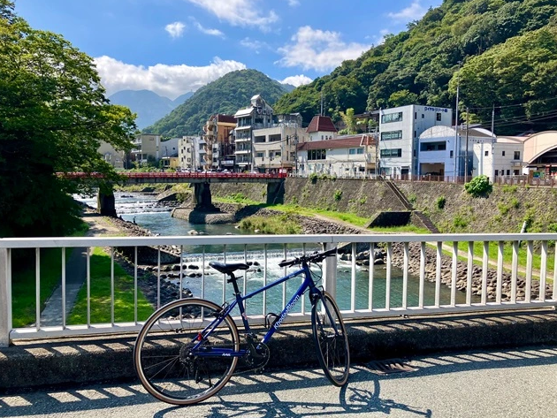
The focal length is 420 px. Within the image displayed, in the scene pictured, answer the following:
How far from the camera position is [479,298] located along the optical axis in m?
15.4

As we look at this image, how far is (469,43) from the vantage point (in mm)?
58642

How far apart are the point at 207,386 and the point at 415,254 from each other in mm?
21444

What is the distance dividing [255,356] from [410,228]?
86.7ft

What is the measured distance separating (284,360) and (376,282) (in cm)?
1531

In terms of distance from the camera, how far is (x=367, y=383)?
3.19m

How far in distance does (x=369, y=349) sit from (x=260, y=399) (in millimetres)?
1150

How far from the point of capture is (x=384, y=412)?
279 centimetres

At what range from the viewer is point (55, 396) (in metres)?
2.87

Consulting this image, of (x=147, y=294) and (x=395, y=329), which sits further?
(x=147, y=294)

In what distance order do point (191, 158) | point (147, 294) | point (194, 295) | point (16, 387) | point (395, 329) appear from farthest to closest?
1. point (191, 158)
2. point (194, 295)
3. point (147, 294)
4. point (395, 329)
5. point (16, 387)

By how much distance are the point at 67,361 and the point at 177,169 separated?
76190 mm

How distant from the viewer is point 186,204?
50405mm

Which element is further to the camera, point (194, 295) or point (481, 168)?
point (481, 168)

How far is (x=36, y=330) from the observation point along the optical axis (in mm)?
3177

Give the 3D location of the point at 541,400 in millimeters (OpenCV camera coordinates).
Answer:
(1864, 1359, 2967)

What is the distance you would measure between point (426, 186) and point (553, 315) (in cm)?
2791

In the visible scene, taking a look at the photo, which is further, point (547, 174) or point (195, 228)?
point (195, 228)

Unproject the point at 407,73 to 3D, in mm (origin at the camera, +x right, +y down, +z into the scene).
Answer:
(19456, -20467, 63151)

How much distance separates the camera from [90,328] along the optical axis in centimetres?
327

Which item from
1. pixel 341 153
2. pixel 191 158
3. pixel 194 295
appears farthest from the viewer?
pixel 191 158

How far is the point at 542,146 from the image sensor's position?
112ft

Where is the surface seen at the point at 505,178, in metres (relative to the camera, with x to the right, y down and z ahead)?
(13.56, -1.80, 24.99)
